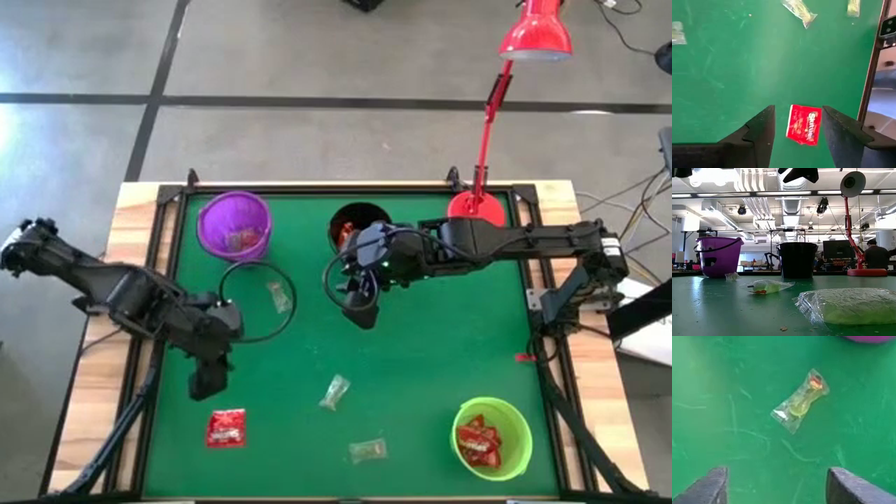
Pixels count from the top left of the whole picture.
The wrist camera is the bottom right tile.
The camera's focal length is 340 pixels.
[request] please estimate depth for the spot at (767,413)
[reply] 16.2 in
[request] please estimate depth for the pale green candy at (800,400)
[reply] 16.3 in
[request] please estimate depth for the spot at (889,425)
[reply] 15.7 in
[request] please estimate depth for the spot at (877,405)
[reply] 16.1 in
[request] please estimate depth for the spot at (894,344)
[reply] 17.4 in
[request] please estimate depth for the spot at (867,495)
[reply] 3.3 in
